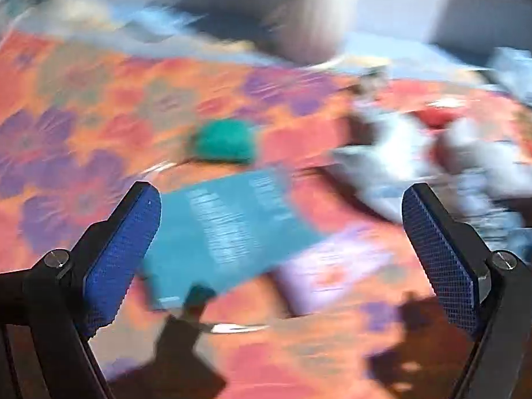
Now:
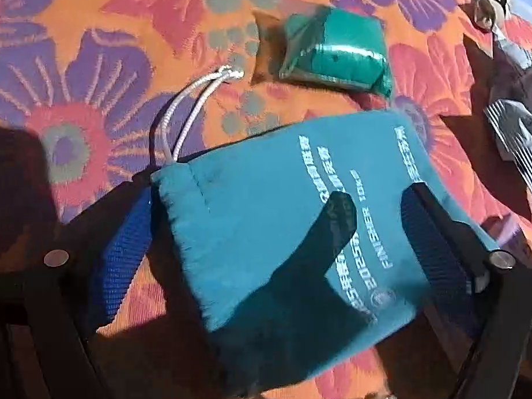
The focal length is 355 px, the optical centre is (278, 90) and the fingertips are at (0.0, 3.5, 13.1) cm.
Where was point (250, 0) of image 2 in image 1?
[179, 122]
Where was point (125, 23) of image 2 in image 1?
[113, 143]
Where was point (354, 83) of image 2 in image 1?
[232, 157]
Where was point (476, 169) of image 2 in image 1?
[339, 196]
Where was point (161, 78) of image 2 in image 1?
[133, 168]
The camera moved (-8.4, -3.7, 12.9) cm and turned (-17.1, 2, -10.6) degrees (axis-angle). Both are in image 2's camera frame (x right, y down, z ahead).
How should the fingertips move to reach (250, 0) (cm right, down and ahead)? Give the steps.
Same point in image 1: (179, 122)
Lens distortion: small
With the camera's turn undone = (179, 122) rotated by (17.1, -2, 10.6) degrees = (168, -6)
Parallax in x = 168 - 250 = -82 px
Pixels from centre = 168 - 278 = -110 px
Depth = (focal length · move right - pixels from centre · move ahead) / parallax = (355 · (-8.4) - (-110) · 12.9) / (-82) = (-2982 - (-1419)) / (-82) = -1563 / (-82) = 19.1 cm
Right of the camera = (x - centre x) · depth / focal length = (250 - 278) · 19.1 / 355 = -1.5 cm
Down from the camera = (y - centre y) · depth / focal length = (0 - 90) · 19.1 / 355 = -4.8 cm
Offset = (right, down, depth) - fingertips = (-1.5, -4.8, 19.1) - (0.0, 3.5, 13.1) = (-1.5, -8.3, 6.0) cm
Would closing now pinch that exact spot? no
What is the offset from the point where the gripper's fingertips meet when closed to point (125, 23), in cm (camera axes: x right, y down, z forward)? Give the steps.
Same point in image 1: (113, 143)
Lens distortion: too large to triangulate
Estimated depth ≈ 15.0 cm
Right of the camera ≈ -7.0 cm
Down from the camera ≈ -3.1 cm
Offset = (right, down, depth) - fingertips = (-7.0, -3.1, 15.0) - (0.0, 3.5, 13.1) = (-7.0, -6.6, 1.9) cm
Would closing now pinch that exact spot? no
